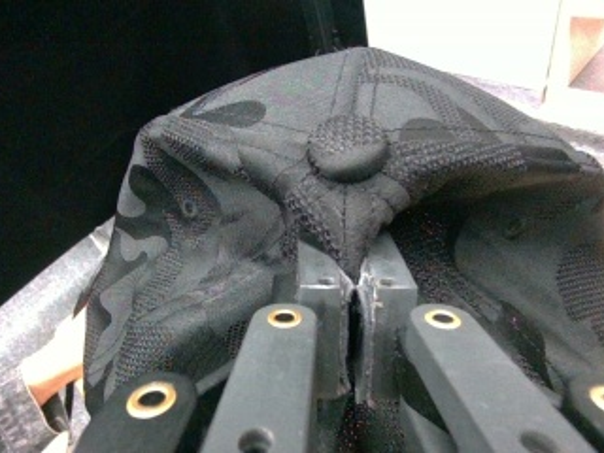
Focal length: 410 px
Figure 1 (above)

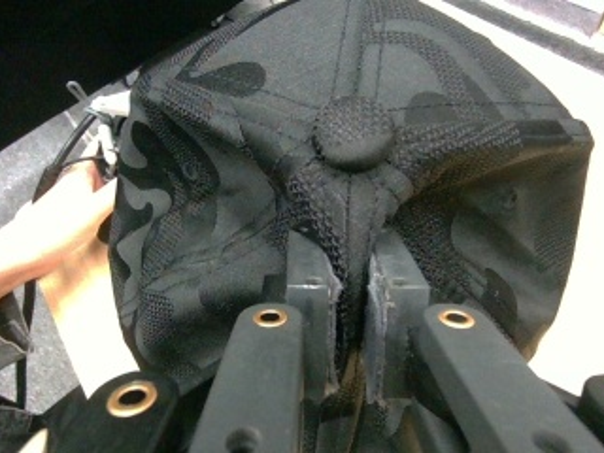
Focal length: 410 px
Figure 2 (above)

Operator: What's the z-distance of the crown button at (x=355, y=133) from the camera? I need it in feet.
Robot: 0.3
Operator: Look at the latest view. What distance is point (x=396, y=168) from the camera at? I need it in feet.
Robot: 0.3
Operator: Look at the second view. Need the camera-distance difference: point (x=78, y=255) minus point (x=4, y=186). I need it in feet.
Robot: -3.2
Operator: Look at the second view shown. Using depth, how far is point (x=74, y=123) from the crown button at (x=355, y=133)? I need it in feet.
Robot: 5.5
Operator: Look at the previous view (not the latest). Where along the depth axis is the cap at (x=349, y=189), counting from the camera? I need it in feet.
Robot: 0.3
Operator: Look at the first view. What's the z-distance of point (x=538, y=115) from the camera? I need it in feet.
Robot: 4.7
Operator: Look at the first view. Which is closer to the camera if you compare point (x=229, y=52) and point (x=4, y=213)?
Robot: point (x=4, y=213)
